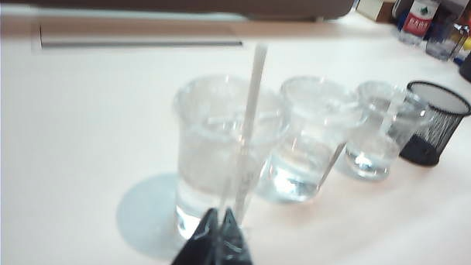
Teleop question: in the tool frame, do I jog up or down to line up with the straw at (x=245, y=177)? It's down in the gripper's frame.
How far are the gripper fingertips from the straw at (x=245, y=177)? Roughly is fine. The straw at (x=245, y=177) is 19 centimetres away.
